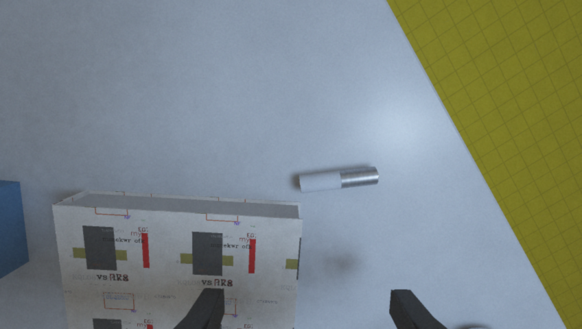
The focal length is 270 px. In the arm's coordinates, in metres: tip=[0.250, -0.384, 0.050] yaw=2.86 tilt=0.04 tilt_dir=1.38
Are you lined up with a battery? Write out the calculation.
Battery: pixel (338, 179)
Where the gripper would land: (303, 258)
Offset right in the image: about 0.017 m
Offset up in the image: about 0.055 m
Image right, in the arm's axes = (cos(yaw), sin(yaw)) = (cos(2.86), sin(2.86)) = (-0.961, 0.278)
Image up, in the arm's axes = (-sin(yaw), cos(yaw)) = (-0.278, -0.961)
Move = offset right * image right + offset up * image up = 0.017 * (-0.961, 0.278) + 0.055 * (-0.278, -0.961) = (-0.032, -0.048) m
Goal = tip + move = (0.250, -0.384) + (-0.032, -0.048) = (0.218, -0.432) m
Length of the move = sqrt((-0.032)^2 + (-0.048)^2) = 0.058 m
Lined up (within 0.02 m)? 0.058 >= 0.02, so no
